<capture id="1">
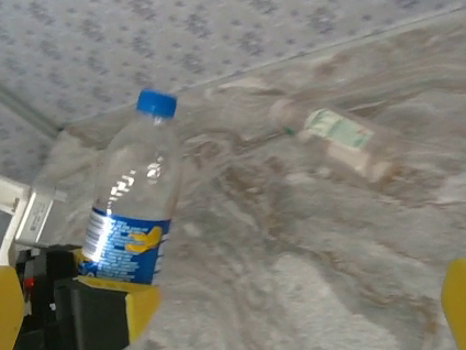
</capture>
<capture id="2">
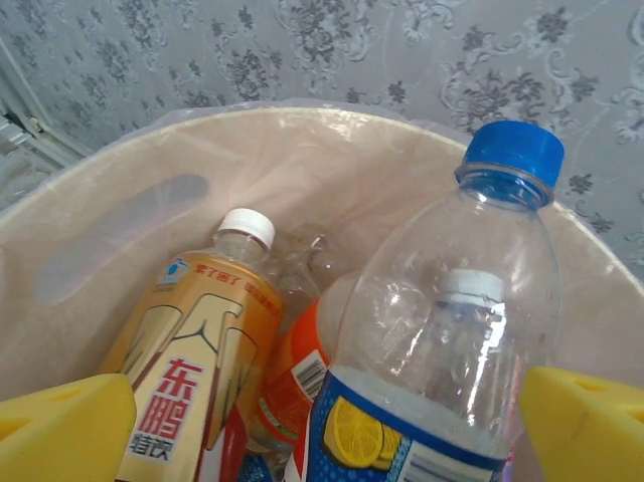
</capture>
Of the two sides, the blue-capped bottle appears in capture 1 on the left.
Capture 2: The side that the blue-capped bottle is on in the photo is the right.
